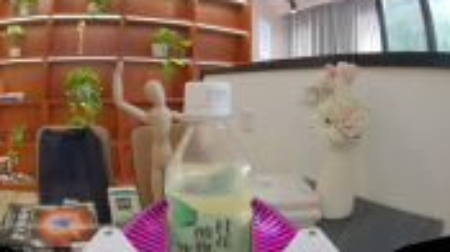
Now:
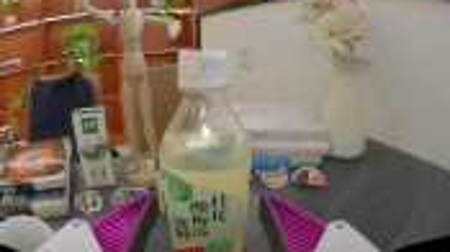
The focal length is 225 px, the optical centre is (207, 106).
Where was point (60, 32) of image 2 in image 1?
[63, 72]
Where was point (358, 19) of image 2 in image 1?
[353, 108]
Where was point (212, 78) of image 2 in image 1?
moved
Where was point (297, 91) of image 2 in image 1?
[294, 155]
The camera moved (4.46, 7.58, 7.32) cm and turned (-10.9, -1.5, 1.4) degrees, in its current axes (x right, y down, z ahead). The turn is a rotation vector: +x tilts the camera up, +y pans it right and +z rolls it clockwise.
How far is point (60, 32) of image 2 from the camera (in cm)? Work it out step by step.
Same point in image 1: (63, 72)
Lens distortion: too large to triangulate
Estimated depth: about 185.1 cm
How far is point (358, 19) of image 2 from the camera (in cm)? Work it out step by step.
Same point in image 1: (353, 108)
Lens distortion: too large to triangulate
Estimated depth: about 30.5 cm
